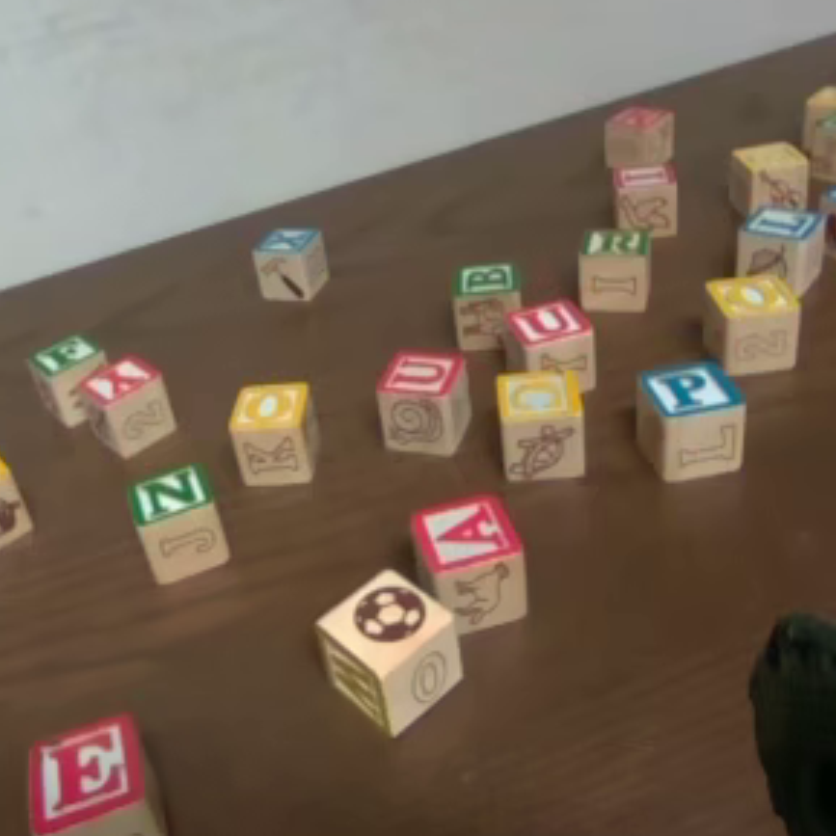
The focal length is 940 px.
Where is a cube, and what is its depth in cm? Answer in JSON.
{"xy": [389, 626], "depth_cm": 27.7}
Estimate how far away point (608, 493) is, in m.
0.35
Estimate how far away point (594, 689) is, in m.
0.28
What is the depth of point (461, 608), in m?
0.30
